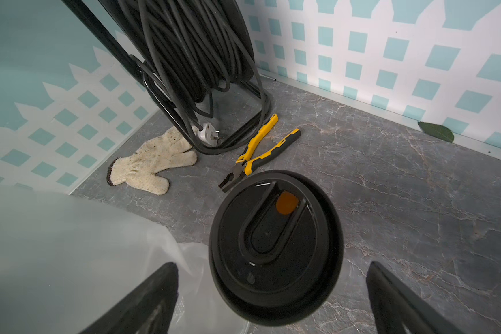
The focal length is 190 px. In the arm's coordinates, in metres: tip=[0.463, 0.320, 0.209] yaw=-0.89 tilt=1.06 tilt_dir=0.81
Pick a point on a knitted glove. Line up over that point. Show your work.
Knitted glove: pixel (162, 154)
Spot straight below the gripper: (278, 280)
Offset right in the picture: about -0.293 m
Offset up in the picture: about 0.247 m
Picture right, in the arm's axes = (cos(yaw), sin(yaw)) = (cos(-0.89), sin(-0.89)) = (0.629, -0.777)
Picture up, in the arm's axes = (-sin(yaw), cos(yaw)) = (0.777, 0.629)
Move = offset right * picture right + offset up * picture up = -0.293 * (0.629, -0.777) + 0.247 * (0.777, 0.629) = (0.008, 0.383) m
Goal = tip + move = (0.463, 0.320) + (0.008, 0.383) = (0.471, 0.703) m
Distance to move = sqrt(0.008^2 + 0.383^2) = 0.383 m
Lined up before moving (within 0.02 m)? 0.383 >= 0.02, so no
